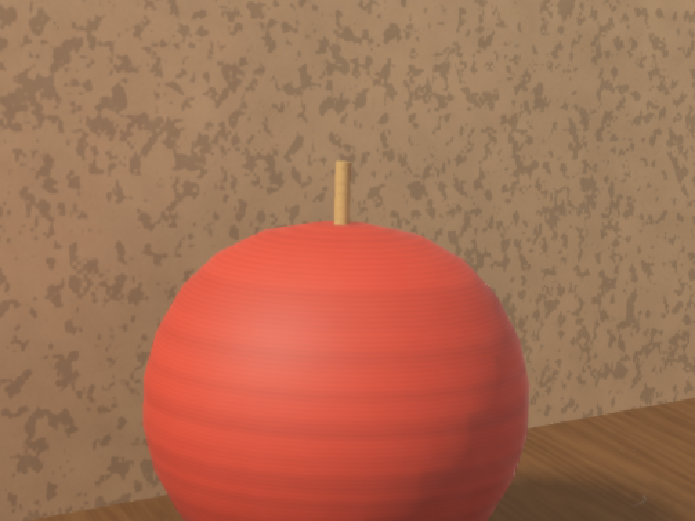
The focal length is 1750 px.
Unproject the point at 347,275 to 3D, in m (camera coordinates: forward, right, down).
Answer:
(0.264, 0.000, 0.002)

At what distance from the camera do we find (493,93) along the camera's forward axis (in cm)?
38.1

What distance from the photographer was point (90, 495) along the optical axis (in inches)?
12.80

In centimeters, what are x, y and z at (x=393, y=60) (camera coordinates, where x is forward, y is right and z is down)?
(36.1, 0.9, -4.2)

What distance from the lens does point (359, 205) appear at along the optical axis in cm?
36.0

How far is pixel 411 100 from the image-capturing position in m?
0.365

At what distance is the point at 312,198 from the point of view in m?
0.351

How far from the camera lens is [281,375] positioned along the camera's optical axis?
0.846 ft

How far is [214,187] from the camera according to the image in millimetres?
335

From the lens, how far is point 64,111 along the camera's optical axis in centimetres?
31.1

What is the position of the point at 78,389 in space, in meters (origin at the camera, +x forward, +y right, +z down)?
(0.320, -0.049, 0.023)

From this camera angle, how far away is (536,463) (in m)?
0.368
